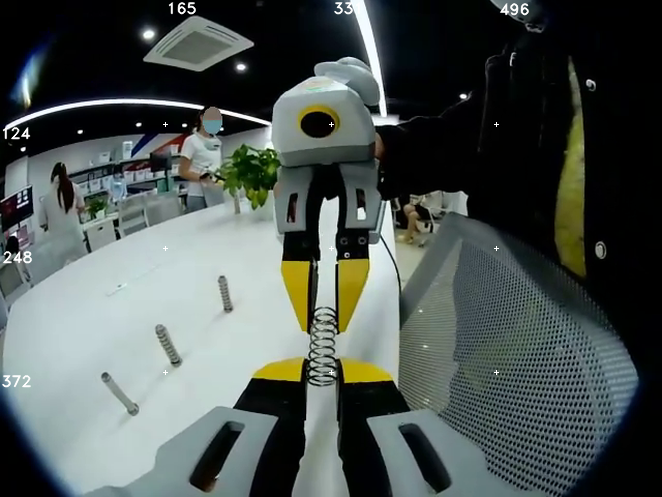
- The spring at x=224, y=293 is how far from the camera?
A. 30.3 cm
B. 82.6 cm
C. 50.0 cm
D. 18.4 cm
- A
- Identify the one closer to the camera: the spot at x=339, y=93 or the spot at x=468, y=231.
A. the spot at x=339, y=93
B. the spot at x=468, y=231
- A
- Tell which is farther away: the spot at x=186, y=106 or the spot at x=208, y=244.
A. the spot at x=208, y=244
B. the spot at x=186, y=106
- B
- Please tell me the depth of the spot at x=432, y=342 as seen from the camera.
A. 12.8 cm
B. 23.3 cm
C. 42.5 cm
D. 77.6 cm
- B
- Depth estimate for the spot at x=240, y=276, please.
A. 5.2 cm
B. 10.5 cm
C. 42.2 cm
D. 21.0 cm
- C
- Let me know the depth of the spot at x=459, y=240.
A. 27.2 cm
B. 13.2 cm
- A
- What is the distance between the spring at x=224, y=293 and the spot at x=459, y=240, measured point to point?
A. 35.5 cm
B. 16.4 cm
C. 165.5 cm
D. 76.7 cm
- A
